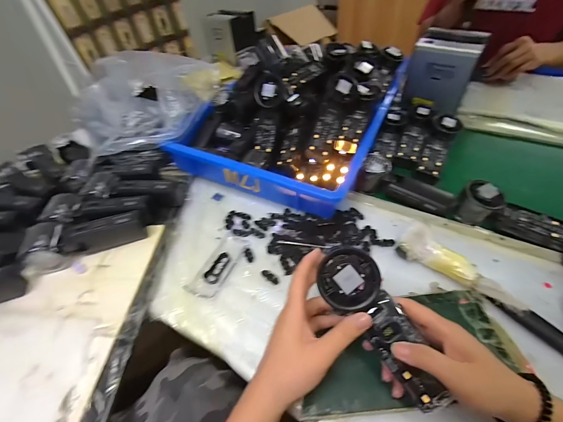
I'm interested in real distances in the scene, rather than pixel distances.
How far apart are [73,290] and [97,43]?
64.7 cm

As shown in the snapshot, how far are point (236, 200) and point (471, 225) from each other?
39.4cm

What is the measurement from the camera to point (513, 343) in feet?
1.024

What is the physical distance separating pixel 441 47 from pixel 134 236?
27.50 inches

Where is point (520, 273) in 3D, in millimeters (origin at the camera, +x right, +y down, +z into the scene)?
(323, 85, 373)

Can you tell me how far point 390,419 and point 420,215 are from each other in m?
0.299

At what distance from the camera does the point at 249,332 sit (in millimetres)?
345

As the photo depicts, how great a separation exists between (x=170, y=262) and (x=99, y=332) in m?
0.120

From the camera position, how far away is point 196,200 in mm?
517

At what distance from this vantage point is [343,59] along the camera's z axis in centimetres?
58.0

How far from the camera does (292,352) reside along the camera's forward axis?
0.801ft

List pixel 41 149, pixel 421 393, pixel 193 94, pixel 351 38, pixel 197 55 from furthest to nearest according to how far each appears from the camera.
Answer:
pixel 351 38 → pixel 197 55 → pixel 41 149 → pixel 193 94 → pixel 421 393

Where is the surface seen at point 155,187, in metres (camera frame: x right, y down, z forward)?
(-0.214, -0.040, 0.468)

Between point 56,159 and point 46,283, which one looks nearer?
point 46,283

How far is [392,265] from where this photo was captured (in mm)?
399

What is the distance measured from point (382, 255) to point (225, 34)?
36.09 inches

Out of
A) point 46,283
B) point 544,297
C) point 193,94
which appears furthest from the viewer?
point 193,94

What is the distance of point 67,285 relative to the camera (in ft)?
1.311

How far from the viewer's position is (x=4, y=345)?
341 millimetres

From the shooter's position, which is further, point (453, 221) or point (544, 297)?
point (453, 221)

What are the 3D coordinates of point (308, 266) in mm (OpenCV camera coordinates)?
(29, 59, 291)

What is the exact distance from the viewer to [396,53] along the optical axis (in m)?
0.628
